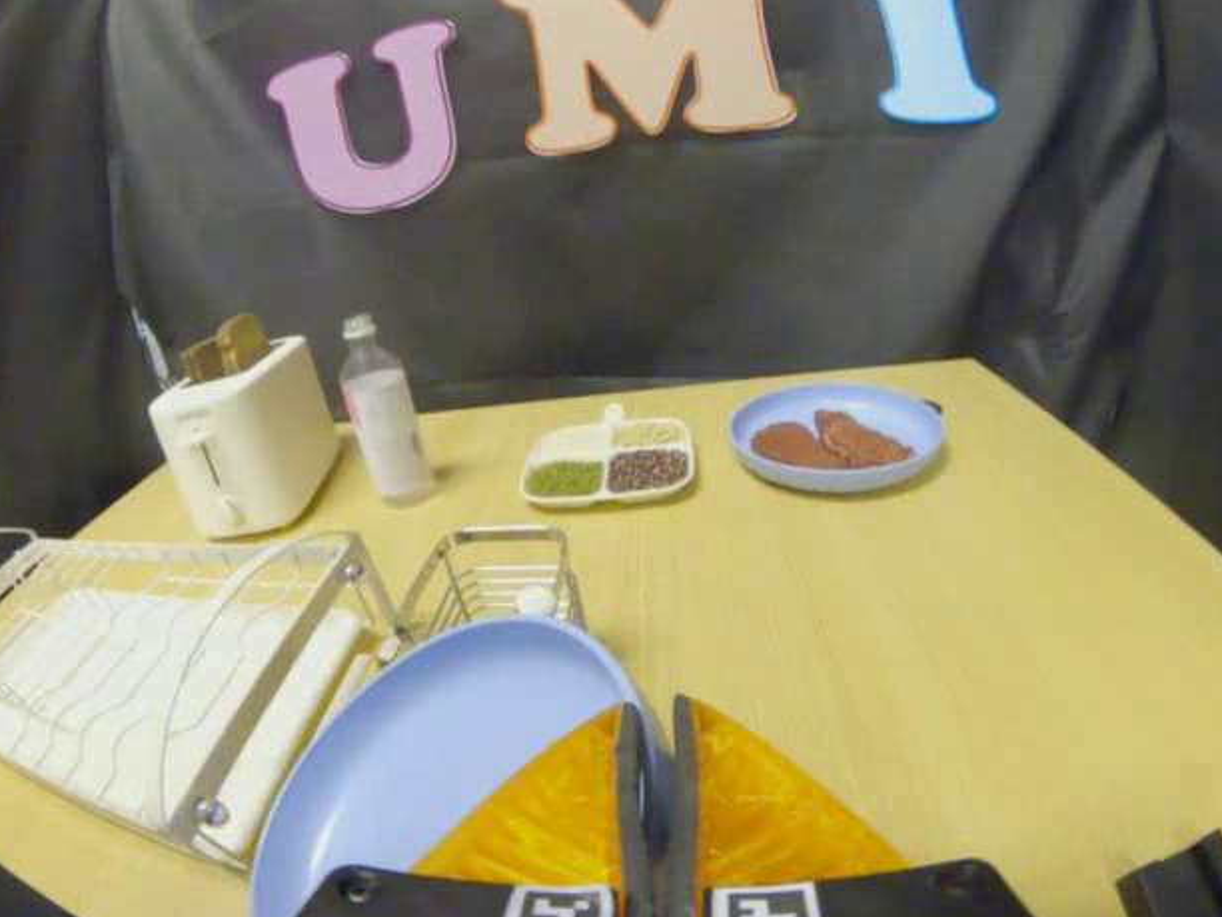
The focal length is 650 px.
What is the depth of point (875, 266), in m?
0.76
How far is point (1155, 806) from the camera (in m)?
0.21
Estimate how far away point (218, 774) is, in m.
0.20
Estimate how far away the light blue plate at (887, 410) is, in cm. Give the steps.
True size ~ 18.8 cm
Edge pixels: (733, 438), (943, 438)
Apparent size = 943 - 733 = 210 px
Depth = focal length * true size / apparent size = 650 * 18.8 / 210 = 58.2 cm
